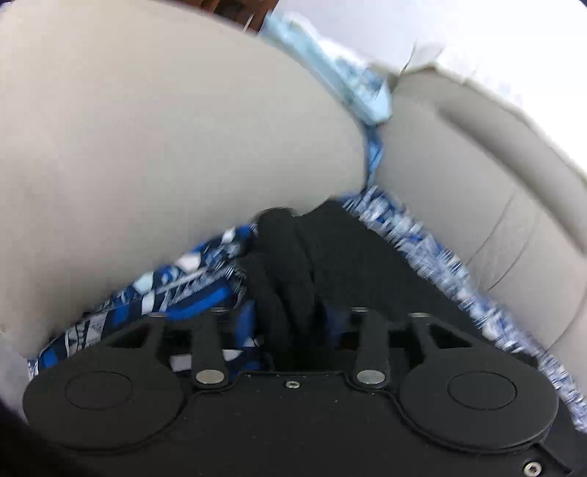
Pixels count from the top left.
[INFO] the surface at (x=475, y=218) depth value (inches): 17.6
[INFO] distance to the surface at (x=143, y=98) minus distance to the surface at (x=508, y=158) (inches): -11.8
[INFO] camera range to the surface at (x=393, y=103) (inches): 20.9
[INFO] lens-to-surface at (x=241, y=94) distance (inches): 8.4
